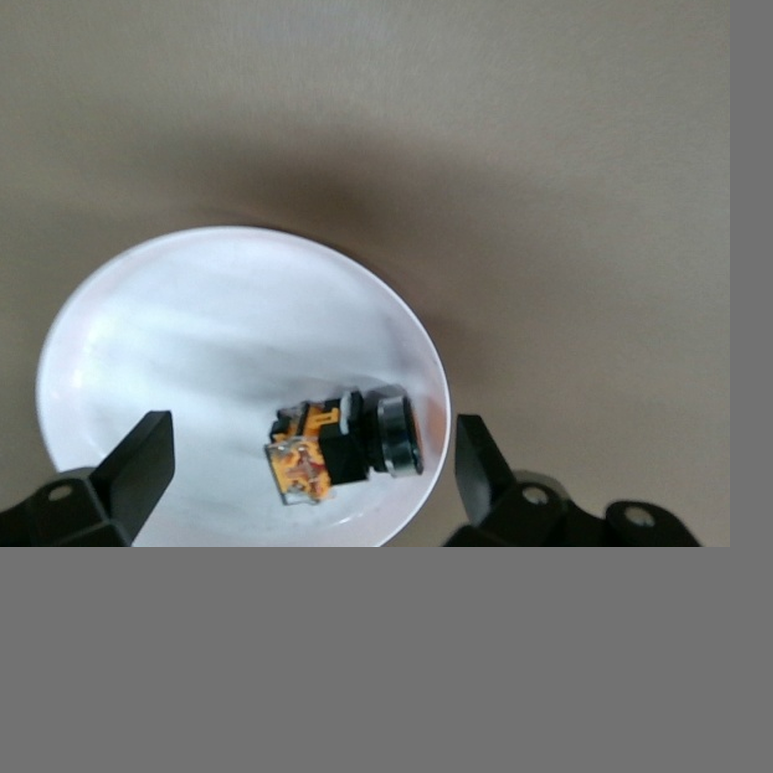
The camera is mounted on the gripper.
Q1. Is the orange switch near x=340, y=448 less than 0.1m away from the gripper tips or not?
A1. yes

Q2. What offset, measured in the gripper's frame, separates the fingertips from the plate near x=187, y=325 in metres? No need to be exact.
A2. 0.06 to the left; 0.02 up; 0.06 forward

